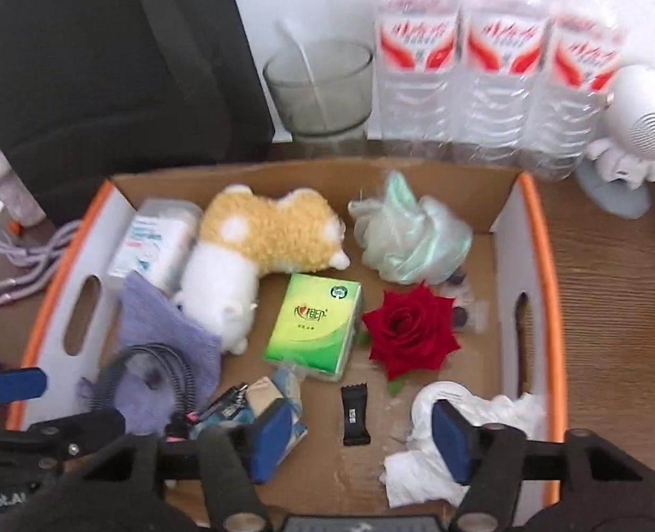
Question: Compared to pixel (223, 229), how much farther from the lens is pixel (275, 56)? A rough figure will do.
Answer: The depth gap between pixel (223, 229) and the farther pixel (275, 56) is 0.04 metres.

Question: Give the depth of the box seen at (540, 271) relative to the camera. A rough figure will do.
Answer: In this image, the depth of the box seen at (540, 271) is roughly 0.20 metres.

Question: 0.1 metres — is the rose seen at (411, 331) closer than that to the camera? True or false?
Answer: False

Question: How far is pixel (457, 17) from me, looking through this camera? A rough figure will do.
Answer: The distance from the camera to pixel (457, 17) is 0.22 metres.

